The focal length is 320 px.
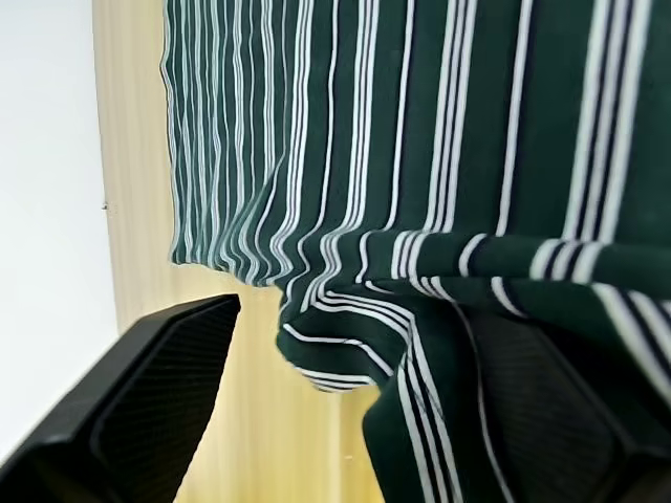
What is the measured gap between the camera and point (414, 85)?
10.7 centimetres

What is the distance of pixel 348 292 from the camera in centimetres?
11.1

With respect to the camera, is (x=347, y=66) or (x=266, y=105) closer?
(x=347, y=66)

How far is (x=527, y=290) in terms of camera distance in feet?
0.22

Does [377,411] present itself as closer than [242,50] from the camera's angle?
Yes

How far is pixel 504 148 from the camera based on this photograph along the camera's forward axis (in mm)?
87

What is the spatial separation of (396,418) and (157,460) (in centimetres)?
5.5

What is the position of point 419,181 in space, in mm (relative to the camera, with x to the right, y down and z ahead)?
(26, -31, 107)

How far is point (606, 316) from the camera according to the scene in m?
0.06

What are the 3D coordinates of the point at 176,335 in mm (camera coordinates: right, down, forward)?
(-34, 13, 66)

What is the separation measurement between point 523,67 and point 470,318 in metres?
0.07

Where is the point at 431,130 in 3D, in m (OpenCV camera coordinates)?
(0.029, -0.046, 0.102)

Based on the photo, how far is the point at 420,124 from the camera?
10.5cm

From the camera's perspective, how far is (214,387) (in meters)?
0.08

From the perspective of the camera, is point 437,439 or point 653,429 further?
point 437,439

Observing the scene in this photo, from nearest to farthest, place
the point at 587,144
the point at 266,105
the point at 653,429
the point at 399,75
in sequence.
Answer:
the point at 653,429 < the point at 587,144 < the point at 399,75 < the point at 266,105

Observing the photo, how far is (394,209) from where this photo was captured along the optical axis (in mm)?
115

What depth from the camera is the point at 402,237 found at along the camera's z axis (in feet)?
0.35

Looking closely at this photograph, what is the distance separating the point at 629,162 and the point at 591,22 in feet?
0.11

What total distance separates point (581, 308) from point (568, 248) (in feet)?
0.05

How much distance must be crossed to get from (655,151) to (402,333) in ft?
0.23

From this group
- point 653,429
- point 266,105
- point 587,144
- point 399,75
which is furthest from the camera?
point 266,105

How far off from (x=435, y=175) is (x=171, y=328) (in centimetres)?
8.6
